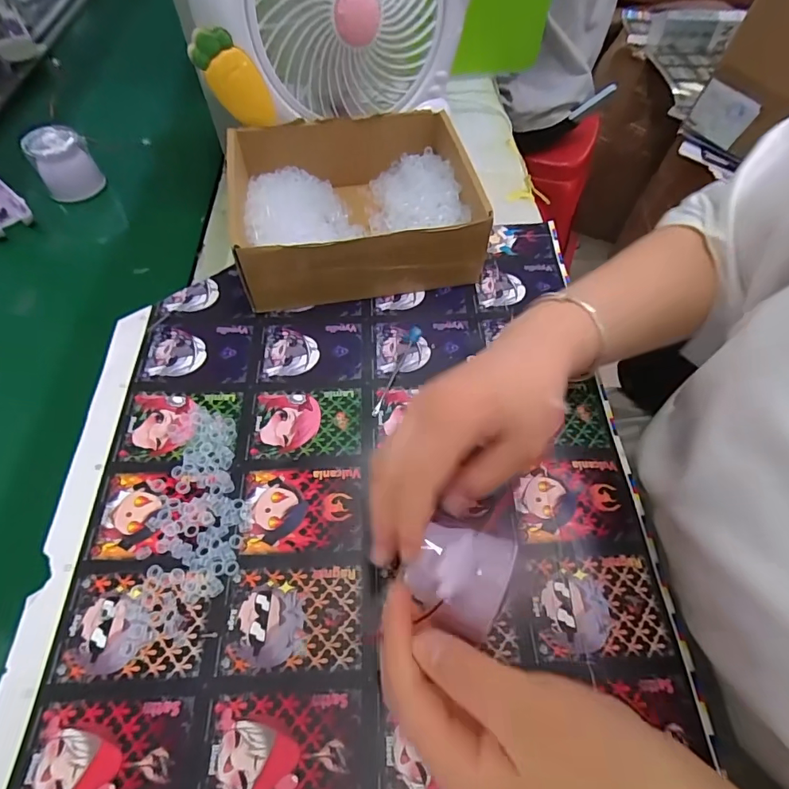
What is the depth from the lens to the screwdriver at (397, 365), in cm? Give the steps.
Edge pixels: (420, 329), (373, 414)
True size across the line of sight ≈ 7.7 cm
Apparent size = √((420 − 373)² + (414 − 329)²) = 97 px
Focal length ≈ 470 px
Distance from the camera = focal length × true size ÷ apparent size = 470 × 7.7 ÷ 97 = 37.3 cm
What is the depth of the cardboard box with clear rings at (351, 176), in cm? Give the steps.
Edge pixels: (229, 211), (493, 211)
True size across the line of sight ≈ 24.4 cm
Apparent size = 493 − 229 = 264 px
Distance from the camera = focal length × true size ÷ apparent size = 470 × 24.4 ÷ 264 = 43.4 cm
